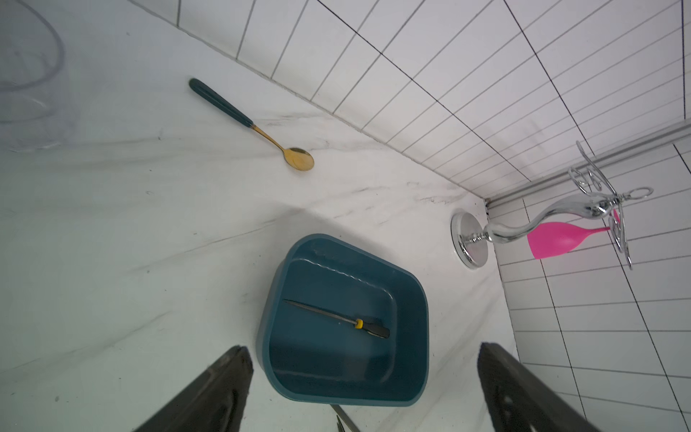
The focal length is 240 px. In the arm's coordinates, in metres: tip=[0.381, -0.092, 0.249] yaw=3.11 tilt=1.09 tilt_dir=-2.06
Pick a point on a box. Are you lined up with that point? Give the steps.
Box: at (337, 319)
Spot straight below the gripper: (216, 346)
Error right in the picture ≈ 0.152 m
Error up in the picture ≈ 0.031 m
Picture right, in the arm's axes = (cos(yaw), sin(yaw)) = (cos(3.11), sin(3.11)) = (-1.000, 0.032)
Picture up, in the arm's axes = (-sin(yaw), cos(yaw)) = (-0.032, -1.000)
Move = error right * picture right + error up * picture up = 0.152 * (-1.000, 0.032) + 0.031 * (-0.032, -1.000) = (-0.153, -0.026) m
Target = tip + move = (0.381, -0.092) + (-0.153, -0.026) = (0.228, -0.118) m
Length of the move = sqrt((-0.153)^2 + (-0.026)^2) = 0.155 m
Lined up (within 0.02 m)? 0.155 >= 0.02, so no
